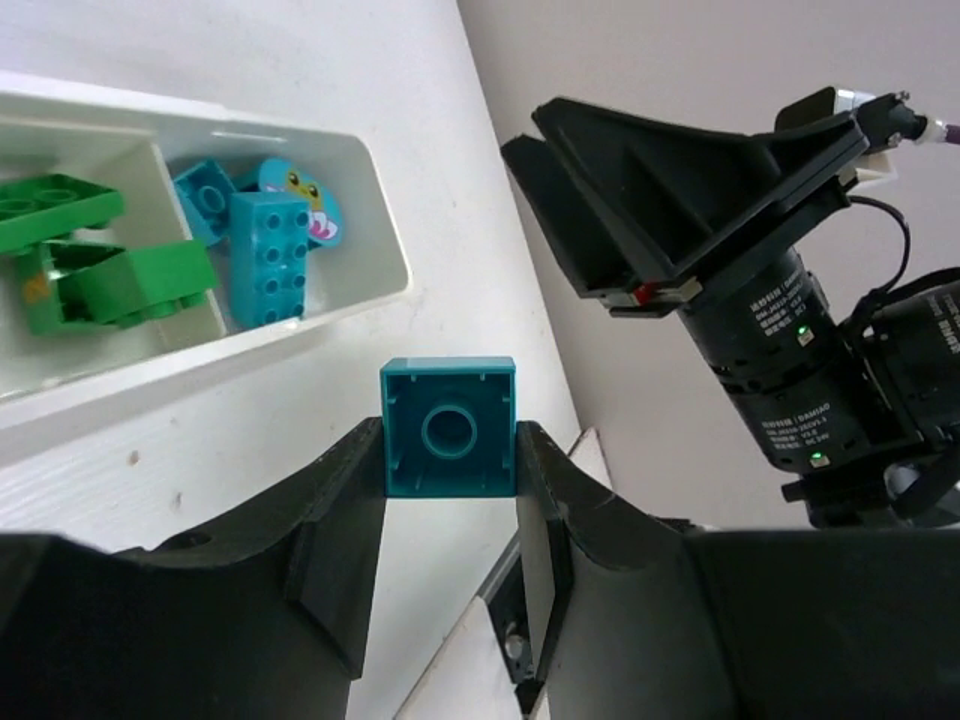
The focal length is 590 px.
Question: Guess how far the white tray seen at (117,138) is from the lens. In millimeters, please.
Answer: Roughly 219 mm from the viewpoint.

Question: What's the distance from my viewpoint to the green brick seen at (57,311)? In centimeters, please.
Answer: About 20 cm.

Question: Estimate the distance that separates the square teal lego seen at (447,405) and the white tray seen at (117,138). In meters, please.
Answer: About 0.18 m apart.

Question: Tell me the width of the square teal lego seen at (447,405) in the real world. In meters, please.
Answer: Approximately 0.03 m.

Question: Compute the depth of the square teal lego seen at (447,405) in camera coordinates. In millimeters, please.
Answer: It's roughly 136 mm from the lens.

